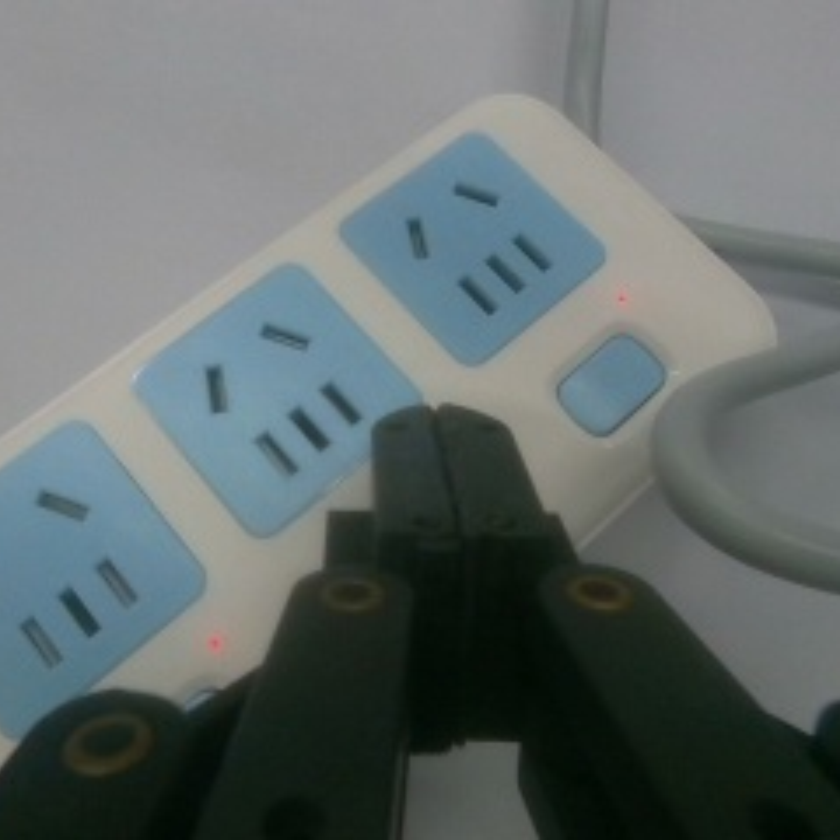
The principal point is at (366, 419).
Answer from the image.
What are the coordinates, in millimetres, of the blue button in a camera-centered frame with axes x right, y down, z forward? -> (39, -6, 120)
Tell me the x, y and z of the power strip as seen from the camera, in millimetres, with x right, y down, z forward. -> (-25, 6, 113)
